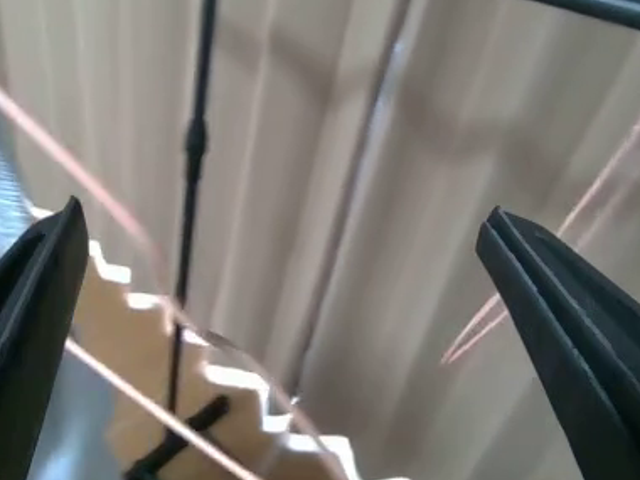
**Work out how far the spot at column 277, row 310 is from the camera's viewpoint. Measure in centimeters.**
It's 115.2 cm away.

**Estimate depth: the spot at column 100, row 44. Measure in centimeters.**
I'd say 103.0 cm.

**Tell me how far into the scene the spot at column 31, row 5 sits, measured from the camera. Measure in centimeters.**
Roughly 107.2 cm.

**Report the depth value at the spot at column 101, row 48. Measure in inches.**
40.5 in.

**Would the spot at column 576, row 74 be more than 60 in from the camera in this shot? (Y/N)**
N

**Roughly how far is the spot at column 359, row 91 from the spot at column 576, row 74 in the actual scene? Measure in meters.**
I get 0.278 m.

